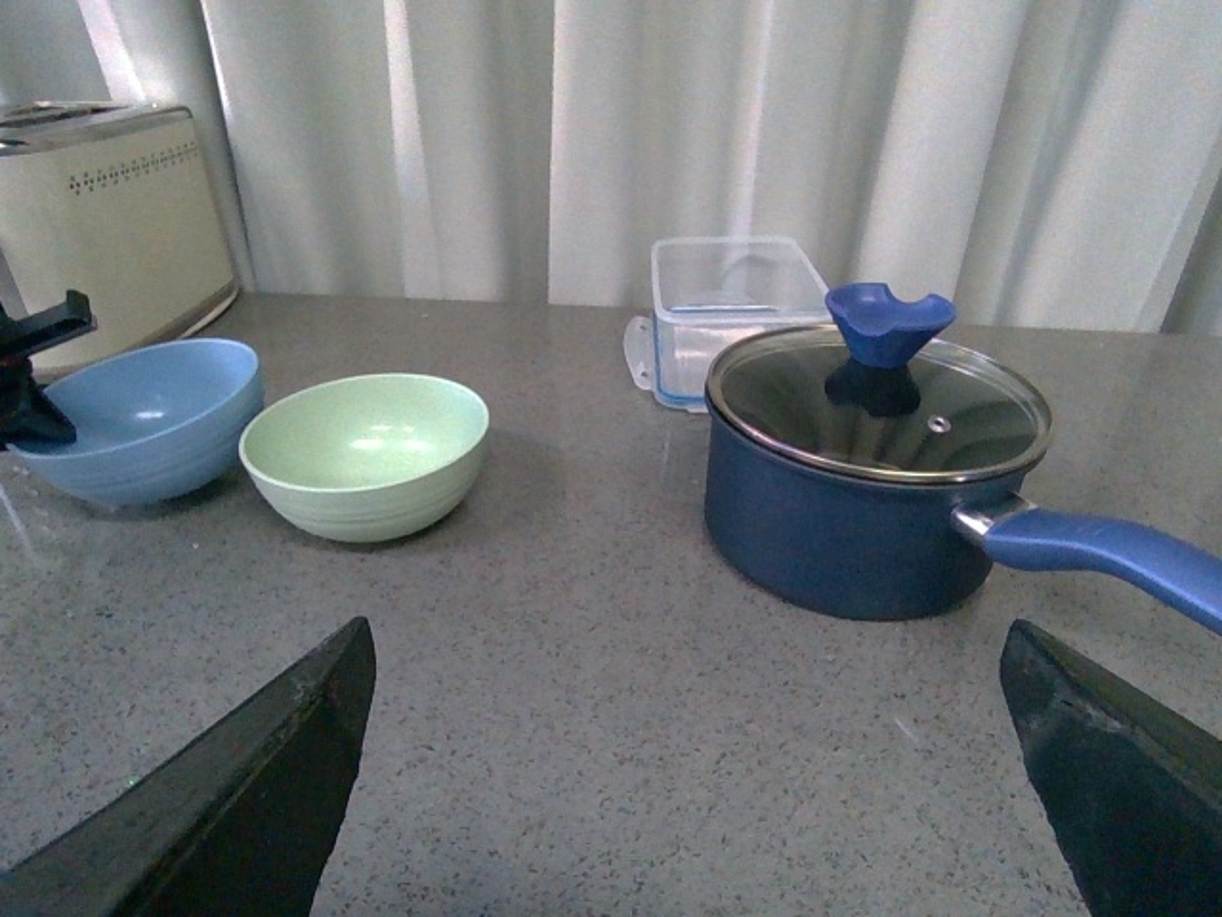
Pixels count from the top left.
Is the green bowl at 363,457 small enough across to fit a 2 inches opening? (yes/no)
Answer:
No
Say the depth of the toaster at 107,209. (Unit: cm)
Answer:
58.2 centimetres
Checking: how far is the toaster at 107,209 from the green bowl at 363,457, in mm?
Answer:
318 millimetres
